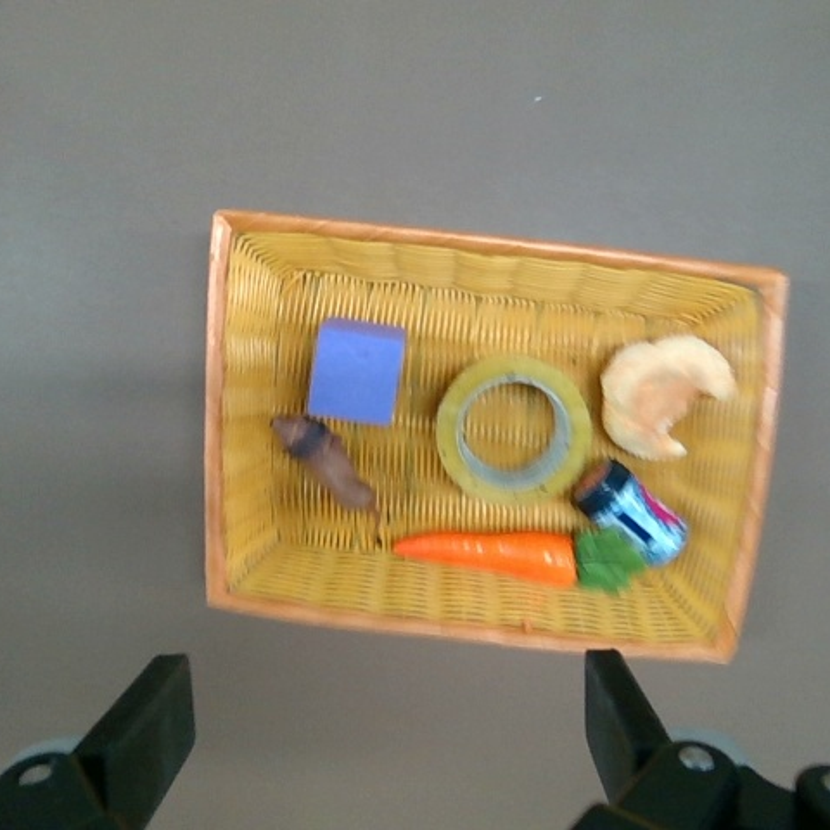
(1) Which one would be too big for the other's tight-fitting case, the yellow tray at <289, 557> or the tape?
Solution: the yellow tray
(2) Which of the tape or the yellow tray at <289, 557> would throw a shadow covering less area if both stood equally far from a single light?
Solution: the tape
(3) To blur out the tape for privacy, which half of the image can stay sharp, right or left?
Solution: left
